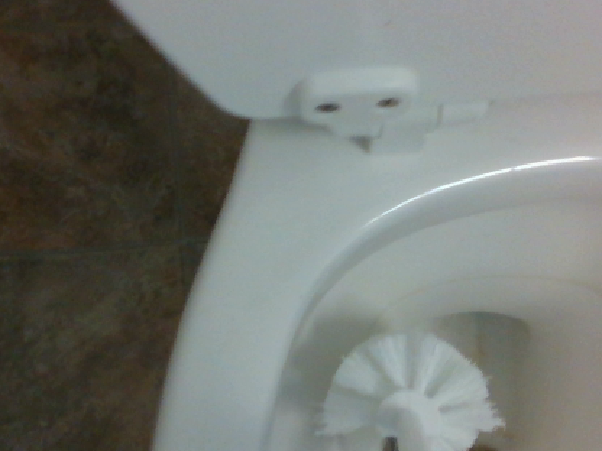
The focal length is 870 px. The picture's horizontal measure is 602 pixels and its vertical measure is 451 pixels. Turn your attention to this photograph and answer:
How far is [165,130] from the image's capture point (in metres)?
0.702

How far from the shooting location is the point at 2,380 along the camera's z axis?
635 mm

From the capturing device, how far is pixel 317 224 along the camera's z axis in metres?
0.316

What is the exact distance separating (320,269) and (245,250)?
0.028 metres

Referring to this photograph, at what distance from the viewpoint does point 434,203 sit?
0.328 m

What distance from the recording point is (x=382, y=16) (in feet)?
0.783

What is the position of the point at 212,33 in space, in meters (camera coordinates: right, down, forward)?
(-0.024, -0.052, 0.239)

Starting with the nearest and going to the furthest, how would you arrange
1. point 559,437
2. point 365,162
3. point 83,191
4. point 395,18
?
point 395,18, point 365,162, point 559,437, point 83,191

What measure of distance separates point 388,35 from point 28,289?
0.472 meters

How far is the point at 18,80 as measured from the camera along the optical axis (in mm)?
687

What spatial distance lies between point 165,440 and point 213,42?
14.4 cm

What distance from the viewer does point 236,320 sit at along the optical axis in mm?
310

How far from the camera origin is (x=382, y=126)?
29.9 cm

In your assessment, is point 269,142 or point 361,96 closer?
point 361,96

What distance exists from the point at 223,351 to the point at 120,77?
44.9 cm

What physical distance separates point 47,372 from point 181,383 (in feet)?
1.186

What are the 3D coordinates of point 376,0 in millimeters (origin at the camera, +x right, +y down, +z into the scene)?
(20, -59, 232)

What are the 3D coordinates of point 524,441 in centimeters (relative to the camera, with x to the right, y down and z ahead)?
(12.6, 12.2, 50.4)

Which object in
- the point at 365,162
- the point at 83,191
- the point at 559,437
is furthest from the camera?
the point at 83,191

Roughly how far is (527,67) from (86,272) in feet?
1.501

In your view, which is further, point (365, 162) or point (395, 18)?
point (365, 162)

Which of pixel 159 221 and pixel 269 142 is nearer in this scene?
pixel 269 142

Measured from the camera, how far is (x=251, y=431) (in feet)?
0.989
